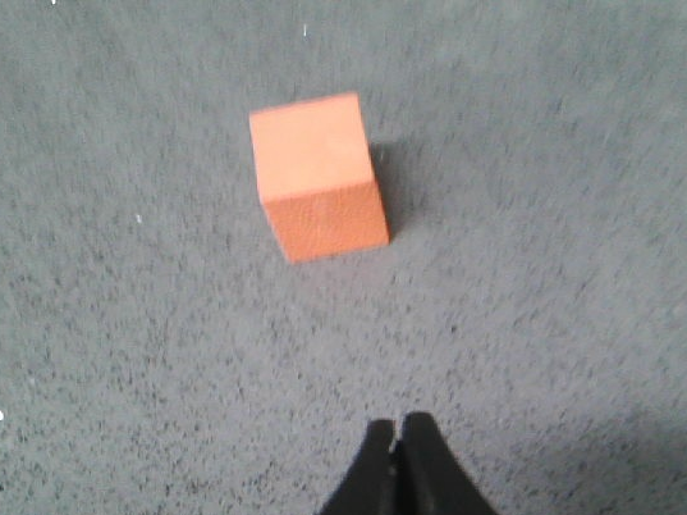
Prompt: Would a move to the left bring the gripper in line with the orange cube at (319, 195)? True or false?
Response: true

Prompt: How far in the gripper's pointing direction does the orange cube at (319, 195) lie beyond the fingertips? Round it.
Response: 21 cm more.

